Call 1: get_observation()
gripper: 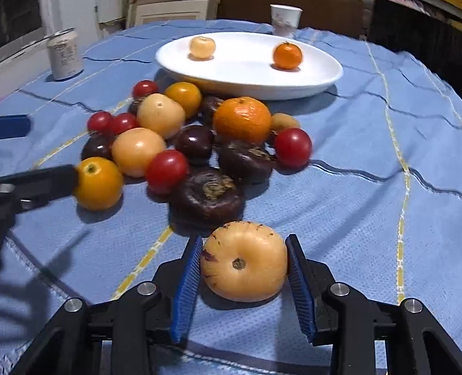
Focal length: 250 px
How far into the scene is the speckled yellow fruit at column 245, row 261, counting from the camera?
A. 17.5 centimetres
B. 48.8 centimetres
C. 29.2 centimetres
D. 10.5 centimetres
D

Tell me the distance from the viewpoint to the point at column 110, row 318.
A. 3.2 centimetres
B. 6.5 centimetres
B

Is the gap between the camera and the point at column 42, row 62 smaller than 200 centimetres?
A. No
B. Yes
B

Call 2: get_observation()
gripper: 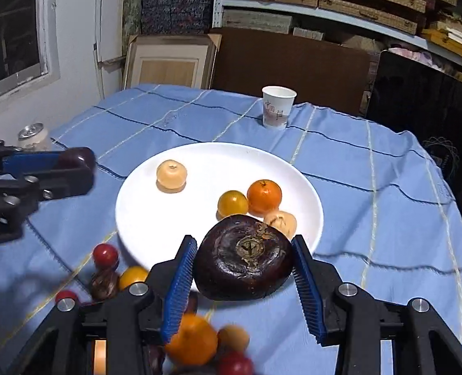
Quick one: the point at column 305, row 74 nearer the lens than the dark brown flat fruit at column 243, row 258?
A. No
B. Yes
A

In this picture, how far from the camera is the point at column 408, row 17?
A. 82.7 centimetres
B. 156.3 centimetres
A

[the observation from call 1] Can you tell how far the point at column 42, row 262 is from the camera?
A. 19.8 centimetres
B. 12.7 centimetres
B

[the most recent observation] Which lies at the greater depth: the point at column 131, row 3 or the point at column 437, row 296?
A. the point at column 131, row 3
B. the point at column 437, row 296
A

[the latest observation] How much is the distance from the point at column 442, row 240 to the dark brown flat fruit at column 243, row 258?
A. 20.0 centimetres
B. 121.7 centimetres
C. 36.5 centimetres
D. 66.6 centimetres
C

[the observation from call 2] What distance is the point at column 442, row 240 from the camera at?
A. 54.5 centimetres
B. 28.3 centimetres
B

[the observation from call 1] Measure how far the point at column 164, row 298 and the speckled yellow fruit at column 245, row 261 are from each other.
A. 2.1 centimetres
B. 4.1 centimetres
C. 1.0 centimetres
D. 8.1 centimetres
B

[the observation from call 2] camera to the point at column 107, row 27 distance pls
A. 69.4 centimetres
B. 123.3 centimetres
B

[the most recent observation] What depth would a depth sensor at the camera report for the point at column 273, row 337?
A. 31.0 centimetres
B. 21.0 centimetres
B

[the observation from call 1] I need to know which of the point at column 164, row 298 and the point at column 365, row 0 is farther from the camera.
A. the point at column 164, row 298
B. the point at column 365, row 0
B

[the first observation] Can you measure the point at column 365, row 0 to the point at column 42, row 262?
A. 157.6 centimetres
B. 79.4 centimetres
A

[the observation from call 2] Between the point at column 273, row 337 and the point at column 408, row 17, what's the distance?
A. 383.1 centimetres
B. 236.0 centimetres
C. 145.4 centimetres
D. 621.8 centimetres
C

